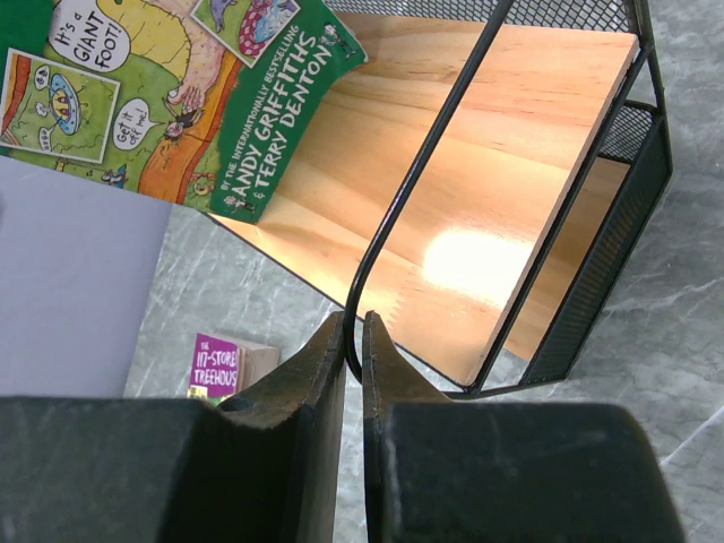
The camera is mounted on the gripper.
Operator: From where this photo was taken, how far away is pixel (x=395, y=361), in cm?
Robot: 9.9 cm.
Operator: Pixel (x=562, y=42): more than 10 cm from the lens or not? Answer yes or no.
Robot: Yes.
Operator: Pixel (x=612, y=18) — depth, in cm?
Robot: 17.0 cm.
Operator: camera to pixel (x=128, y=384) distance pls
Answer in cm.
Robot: 68.6 cm.
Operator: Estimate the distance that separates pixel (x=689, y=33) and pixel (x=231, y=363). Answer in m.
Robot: 0.491 m.
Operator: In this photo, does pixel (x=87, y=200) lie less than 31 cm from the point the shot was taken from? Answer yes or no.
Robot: No.
